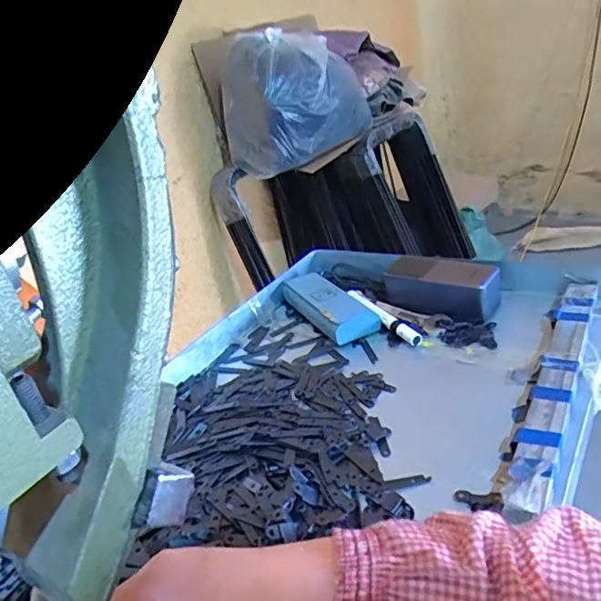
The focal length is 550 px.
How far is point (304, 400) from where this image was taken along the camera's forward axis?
0.552m

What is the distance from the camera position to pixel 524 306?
0.642 meters

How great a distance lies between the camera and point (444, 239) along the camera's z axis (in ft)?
6.059

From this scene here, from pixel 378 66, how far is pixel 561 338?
1254mm

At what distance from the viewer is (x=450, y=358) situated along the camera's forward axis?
1.898 ft

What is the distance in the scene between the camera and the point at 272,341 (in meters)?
0.676

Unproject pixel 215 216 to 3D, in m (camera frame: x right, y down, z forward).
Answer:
(-0.250, -0.247, 1.606)

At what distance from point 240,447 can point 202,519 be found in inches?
3.32

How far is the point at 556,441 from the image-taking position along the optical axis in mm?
423

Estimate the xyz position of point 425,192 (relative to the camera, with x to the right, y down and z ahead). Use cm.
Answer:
(41.1, -35.4, 179.9)

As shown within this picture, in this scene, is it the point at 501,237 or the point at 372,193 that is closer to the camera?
the point at 372,193

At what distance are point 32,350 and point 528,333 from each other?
0.531 m

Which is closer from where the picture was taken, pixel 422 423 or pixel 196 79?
pixel 422 423

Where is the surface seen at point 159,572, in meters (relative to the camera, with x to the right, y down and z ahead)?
(-0.071, 0.136, 0.275)

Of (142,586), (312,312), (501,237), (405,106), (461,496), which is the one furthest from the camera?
(501,237)

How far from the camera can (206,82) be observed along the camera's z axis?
1.500m

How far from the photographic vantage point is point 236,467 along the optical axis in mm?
480

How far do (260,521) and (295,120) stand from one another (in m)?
1.085

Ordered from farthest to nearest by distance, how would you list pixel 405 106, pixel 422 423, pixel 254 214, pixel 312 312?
pixel 254 214, pixel 405 106, pixel 312 312, pixel 422 423

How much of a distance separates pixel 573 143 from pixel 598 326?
1.543 m

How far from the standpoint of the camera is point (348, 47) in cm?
152.4

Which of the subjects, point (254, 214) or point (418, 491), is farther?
point (254, 214)

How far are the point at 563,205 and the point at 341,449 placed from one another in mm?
2425
